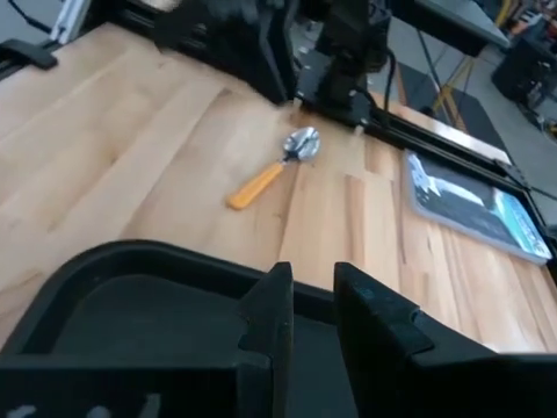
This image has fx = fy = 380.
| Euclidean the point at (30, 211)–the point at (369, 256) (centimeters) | 32 |
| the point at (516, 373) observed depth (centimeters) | 4 |
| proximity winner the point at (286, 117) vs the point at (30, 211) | point at (30, 211) |
